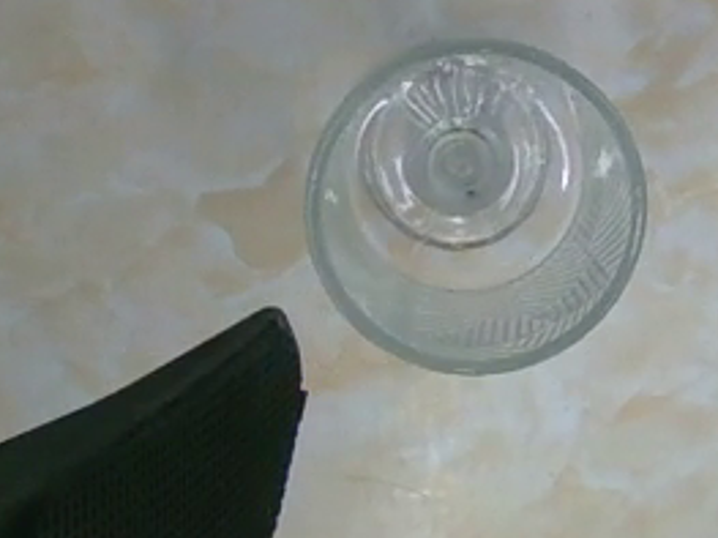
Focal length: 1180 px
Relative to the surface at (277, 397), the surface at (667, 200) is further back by 199 mm.
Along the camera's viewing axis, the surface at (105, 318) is 359 mm out.
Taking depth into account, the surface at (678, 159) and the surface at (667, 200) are 13 mm apart.
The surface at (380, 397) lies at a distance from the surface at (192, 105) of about 100 mm.
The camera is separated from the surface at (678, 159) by 344 mm.
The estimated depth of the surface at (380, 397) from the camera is 360 mm.
